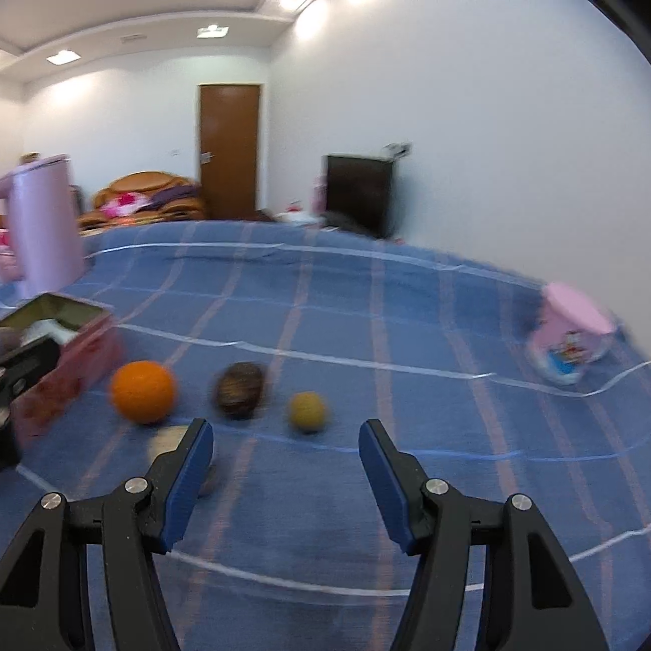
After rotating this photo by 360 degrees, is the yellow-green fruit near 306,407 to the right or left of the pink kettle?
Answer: right
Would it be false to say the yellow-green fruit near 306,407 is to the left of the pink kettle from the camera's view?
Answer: yes
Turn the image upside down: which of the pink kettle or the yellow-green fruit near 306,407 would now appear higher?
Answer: the yellow-green fruit
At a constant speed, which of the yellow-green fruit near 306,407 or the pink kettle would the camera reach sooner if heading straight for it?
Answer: the yellow-green fruit
